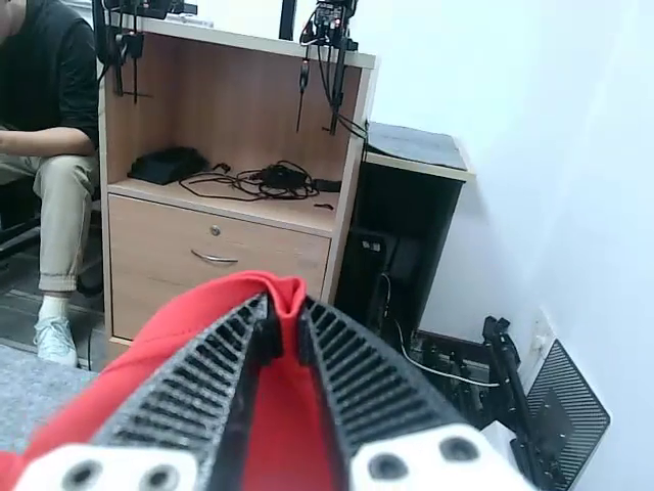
viewer distance to the point at 446,367	1.37 metres
viewer distance to the point at 505,32	1.10 metres
viewer distance to the point at 319,178	1.24 metres
viewer distance to the point at 568,306	1.05 metres
viewer distance to the point at 557,333	1.09 metres
viewer distance to the point at 473,374	1.35 metres
true distance the point at 568,306 to the point at 446,367	0.44 metres
sensor-to-point at 193,173 distance	1.23 metres
